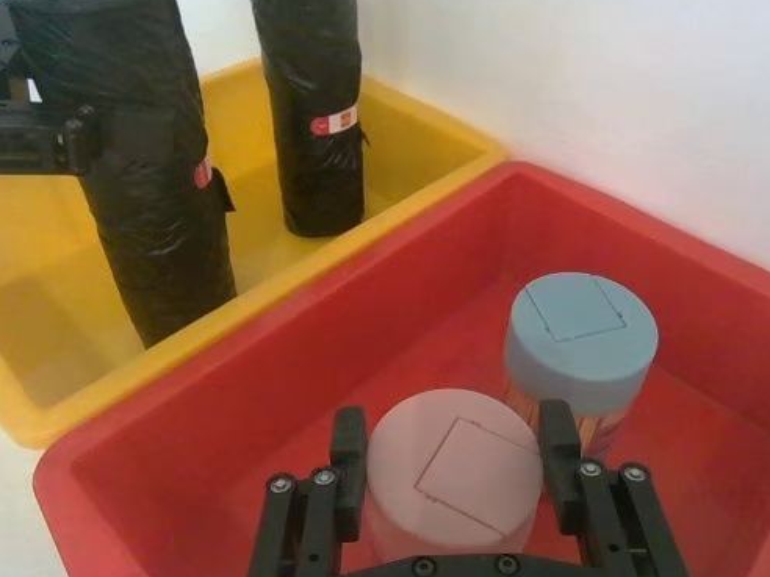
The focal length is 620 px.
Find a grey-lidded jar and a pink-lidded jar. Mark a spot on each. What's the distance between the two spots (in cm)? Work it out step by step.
Grey-lidded jar: pixel (581, 332), depth ≈ 20.0 cm
Pink-lidded jar: pixel (446, 488), depth ≈ 15.2 cm
Difference across the image ≈ 5.8 cm
Depth difference = 20.0 − 15.2 = 4.8 cm
Total distance = √(difference across the image² + depth difference²) = √(5.8² + 4.8²) = 7.5 cm
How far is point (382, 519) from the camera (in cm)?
15.0
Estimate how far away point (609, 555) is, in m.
0.120
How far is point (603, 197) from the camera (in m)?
0.280
